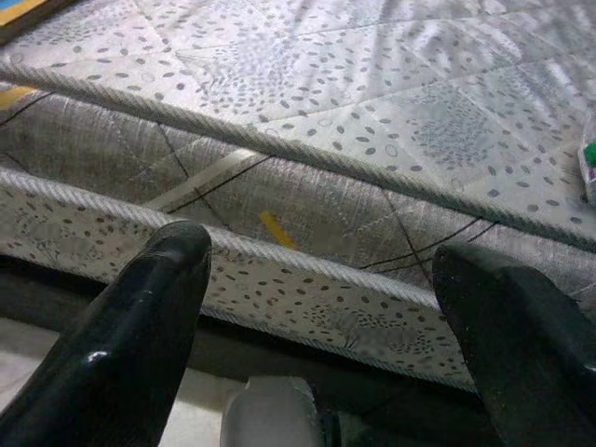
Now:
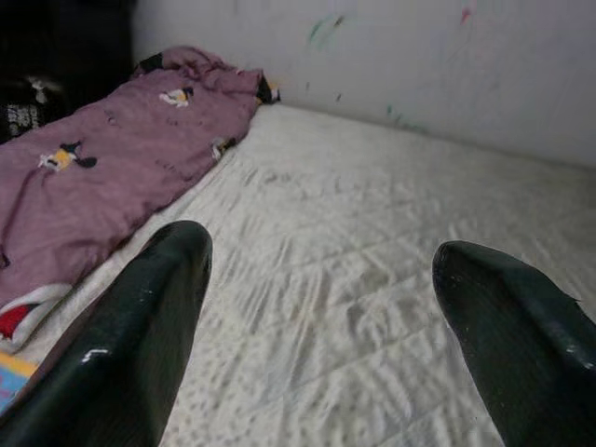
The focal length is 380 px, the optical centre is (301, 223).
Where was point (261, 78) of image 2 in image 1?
out of view
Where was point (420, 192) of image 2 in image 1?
out of view
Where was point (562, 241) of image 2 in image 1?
out of view
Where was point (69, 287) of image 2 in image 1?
out of view
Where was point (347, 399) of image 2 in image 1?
[448, 38]
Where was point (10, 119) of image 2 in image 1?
out of view
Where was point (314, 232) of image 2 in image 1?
out of view
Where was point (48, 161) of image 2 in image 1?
out of view
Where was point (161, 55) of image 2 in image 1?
out of view
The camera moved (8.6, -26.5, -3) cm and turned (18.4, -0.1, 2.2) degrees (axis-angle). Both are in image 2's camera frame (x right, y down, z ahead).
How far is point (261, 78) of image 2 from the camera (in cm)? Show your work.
Same point in image 1: out of view, so can't triangulate
Depth by eye ≈ 123.8 cm
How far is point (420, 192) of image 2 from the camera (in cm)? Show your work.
Same point in image 1: out of view, so can't triangulate
Depth by eye ≈ 91.8 cm
